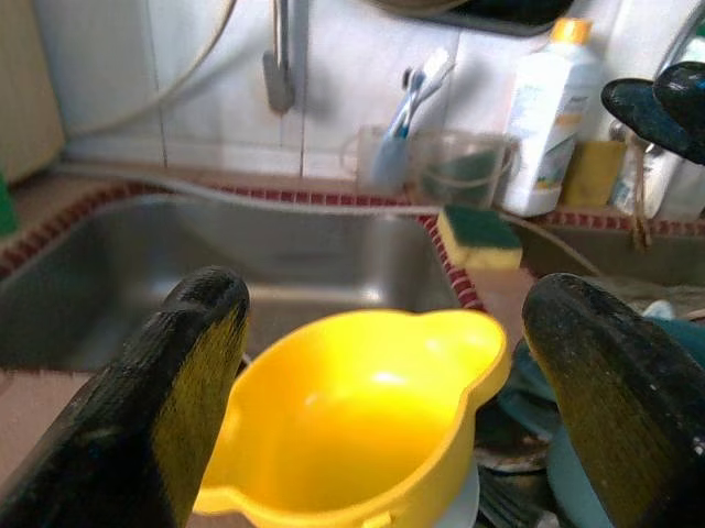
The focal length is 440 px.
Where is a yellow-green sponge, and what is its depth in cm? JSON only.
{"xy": [478, 241], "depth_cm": 43.3}
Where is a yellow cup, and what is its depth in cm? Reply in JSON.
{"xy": [348, 428], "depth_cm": 21.4}
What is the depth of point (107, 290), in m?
0.506
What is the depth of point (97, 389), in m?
0.061
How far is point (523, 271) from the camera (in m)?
0.437
